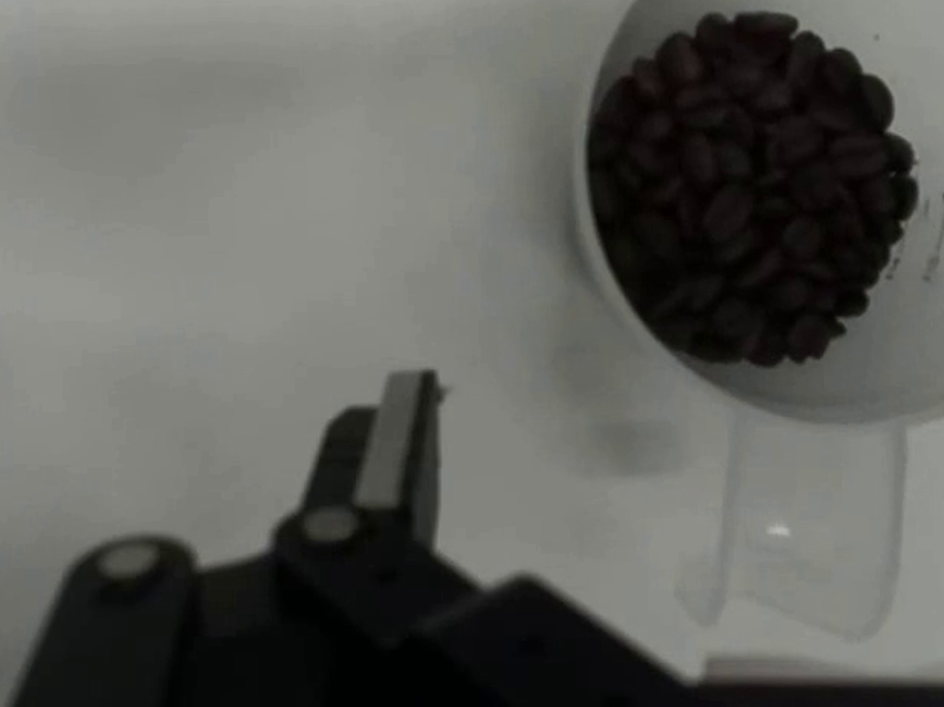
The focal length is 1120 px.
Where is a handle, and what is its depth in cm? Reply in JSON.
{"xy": [814, 484], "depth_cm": 26.3}
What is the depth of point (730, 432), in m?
0.262
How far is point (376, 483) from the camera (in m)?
0.126
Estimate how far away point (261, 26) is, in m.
0.260
